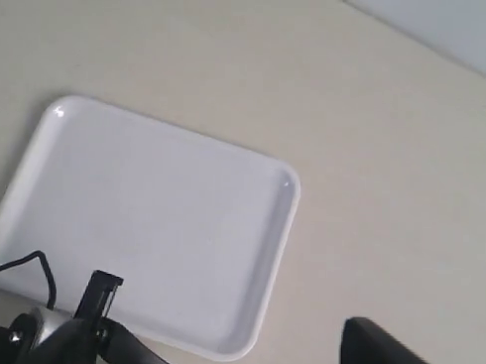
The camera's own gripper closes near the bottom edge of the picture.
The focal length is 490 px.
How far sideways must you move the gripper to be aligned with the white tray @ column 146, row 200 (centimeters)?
That's 6 cm to the left.
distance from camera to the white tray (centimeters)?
It's about 47 cm away.
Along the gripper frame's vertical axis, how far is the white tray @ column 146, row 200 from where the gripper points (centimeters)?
You'd move 7 cm down.
